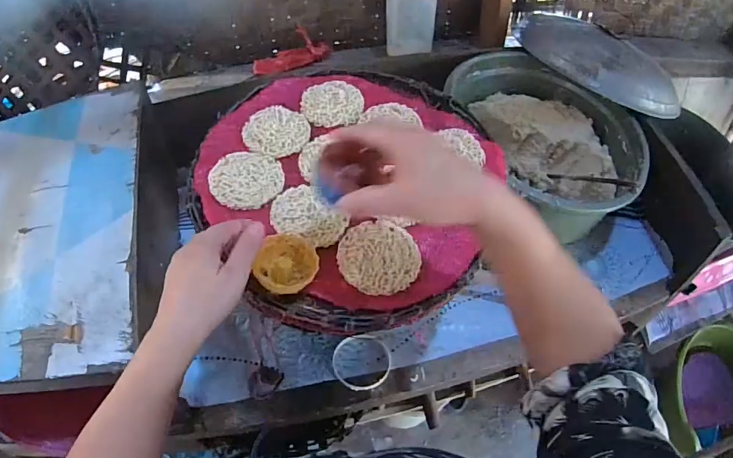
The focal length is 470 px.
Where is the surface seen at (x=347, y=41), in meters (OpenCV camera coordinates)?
(-0.030, -0.421, 0.995)

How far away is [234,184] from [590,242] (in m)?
0.69

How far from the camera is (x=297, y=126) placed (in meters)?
0.56

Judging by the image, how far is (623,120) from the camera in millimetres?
815

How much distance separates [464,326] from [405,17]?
0.62 meters

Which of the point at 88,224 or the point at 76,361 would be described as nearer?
the point at 76,361

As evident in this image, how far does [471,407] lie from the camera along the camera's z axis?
4.414 ft

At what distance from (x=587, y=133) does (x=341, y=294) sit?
69.6 cm

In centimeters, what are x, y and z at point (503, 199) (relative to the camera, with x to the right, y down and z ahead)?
(9.8, -2.0, 32.1)

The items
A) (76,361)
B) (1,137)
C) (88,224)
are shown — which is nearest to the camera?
(76,361)

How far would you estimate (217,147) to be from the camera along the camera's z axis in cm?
52.6

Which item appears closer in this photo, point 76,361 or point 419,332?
point 76,361

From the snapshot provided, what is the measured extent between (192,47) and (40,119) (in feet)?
1.20

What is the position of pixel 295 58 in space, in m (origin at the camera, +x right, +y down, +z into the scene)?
(-0.141, -0.365, 0.948)

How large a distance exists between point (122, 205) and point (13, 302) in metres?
0.20

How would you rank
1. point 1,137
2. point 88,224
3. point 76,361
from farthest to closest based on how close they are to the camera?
point 1,137, point 88,224, point 76,361

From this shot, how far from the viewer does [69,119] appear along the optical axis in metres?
0.65

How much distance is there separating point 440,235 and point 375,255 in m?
0.08

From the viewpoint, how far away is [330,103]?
0.58 meters

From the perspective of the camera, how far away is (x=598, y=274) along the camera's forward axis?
2.633 feet

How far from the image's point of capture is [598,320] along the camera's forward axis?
0.33m

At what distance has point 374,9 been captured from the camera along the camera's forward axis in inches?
37.91

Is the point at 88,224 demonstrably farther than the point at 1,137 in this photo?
No
